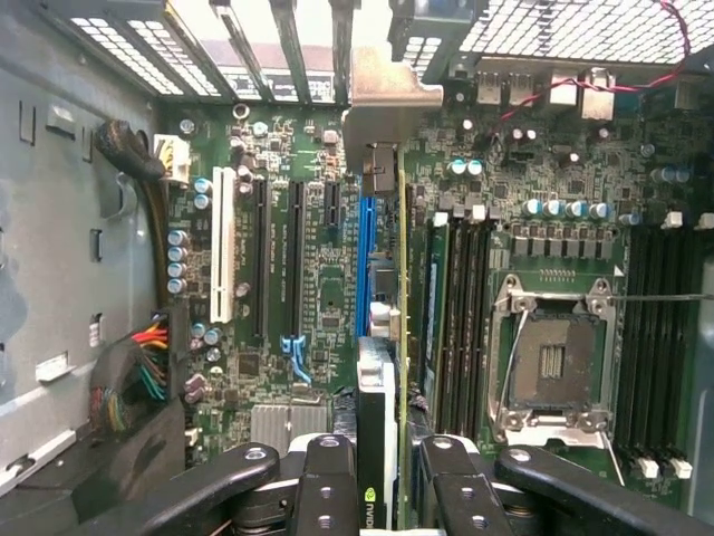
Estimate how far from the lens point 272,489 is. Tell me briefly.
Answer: The depth at point 272,489 is 9.4cm.
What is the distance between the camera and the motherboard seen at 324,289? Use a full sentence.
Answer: Along the camera's viewing axis, the motherboard seen at 324,289 is 25.9cm out.
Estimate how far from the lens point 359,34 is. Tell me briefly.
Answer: The camera sees point 359,34 at a depth of 16.0cm.
